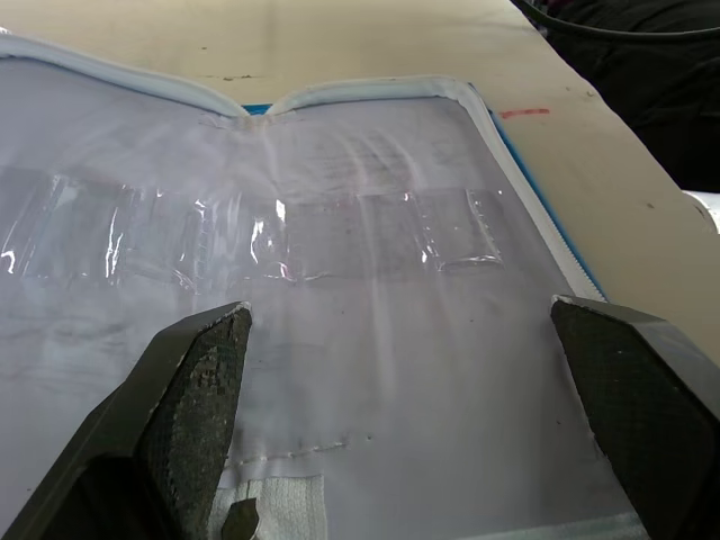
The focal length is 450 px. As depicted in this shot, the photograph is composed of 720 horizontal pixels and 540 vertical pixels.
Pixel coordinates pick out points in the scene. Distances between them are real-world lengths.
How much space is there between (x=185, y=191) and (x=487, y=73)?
141 mm

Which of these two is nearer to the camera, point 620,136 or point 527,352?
point 527,352

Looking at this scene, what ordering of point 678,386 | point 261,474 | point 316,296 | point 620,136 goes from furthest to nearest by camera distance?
point 620,136, point 316,296, point 261,474, point 678,386

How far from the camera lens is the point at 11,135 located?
0.125 m

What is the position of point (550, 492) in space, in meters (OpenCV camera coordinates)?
(0.034, 0.040, 0.078)

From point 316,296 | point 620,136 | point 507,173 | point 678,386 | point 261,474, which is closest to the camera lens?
point 678,386

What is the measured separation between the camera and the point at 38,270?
0.101 metres

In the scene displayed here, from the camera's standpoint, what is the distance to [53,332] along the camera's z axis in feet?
0.307

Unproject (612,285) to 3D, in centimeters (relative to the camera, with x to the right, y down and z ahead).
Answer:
(6.4, 0.4, 11.2)

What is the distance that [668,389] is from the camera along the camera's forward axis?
0.205 ft

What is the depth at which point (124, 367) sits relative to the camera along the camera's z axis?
91 millimetres

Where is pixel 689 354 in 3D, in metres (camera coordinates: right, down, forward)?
(0.049, 0.013, 0.065)

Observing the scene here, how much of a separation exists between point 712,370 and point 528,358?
0.120 feet

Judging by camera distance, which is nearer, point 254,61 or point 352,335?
point 352,335

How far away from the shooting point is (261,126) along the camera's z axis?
14.8cm

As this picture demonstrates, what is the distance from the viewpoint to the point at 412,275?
0.358 feet

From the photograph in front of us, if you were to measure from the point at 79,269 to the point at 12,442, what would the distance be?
0.039 meters

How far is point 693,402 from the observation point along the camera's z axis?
0.058m

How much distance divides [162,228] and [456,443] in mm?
87

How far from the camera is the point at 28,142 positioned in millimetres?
125

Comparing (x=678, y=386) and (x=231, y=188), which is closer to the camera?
(x=678, y=386)

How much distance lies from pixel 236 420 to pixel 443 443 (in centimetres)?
4.0

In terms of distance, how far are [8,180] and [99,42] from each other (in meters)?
0.115
